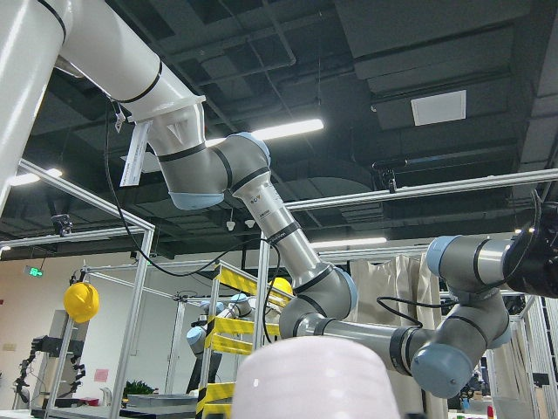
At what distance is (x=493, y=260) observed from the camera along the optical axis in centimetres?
60.4

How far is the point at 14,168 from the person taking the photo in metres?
0.527

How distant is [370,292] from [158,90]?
157.1 centimetres

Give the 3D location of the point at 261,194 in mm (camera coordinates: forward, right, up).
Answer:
(980, -44, 34)

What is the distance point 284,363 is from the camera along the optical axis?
113 millimetres

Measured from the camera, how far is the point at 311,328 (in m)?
0.776

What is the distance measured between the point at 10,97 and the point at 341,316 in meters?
0.716

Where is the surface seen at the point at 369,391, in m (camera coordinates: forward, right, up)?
(0.112, 0.025, -0.051)

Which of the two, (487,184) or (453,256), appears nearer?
(453,256)

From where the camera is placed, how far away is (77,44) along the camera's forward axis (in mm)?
657

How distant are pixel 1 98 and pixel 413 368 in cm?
65.5

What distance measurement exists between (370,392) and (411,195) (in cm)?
143.9

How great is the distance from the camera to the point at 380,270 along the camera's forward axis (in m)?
2.055

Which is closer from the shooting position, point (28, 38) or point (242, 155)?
point (28, 38)

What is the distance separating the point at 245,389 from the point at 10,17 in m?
0.617

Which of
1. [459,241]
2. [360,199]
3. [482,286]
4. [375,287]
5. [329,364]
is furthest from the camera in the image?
[375,287]

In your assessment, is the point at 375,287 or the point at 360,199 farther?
the point at 375,287

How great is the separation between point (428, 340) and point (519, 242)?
0.193m

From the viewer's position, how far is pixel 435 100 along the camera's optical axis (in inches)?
166.61

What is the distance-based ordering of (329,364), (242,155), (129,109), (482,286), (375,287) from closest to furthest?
(329,364), (482,286), (129,109), (242,155), (375,287)

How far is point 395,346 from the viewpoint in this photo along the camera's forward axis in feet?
2.064

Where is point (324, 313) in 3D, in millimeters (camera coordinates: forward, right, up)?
(848, 94, -222)

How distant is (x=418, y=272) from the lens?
6.354 ft
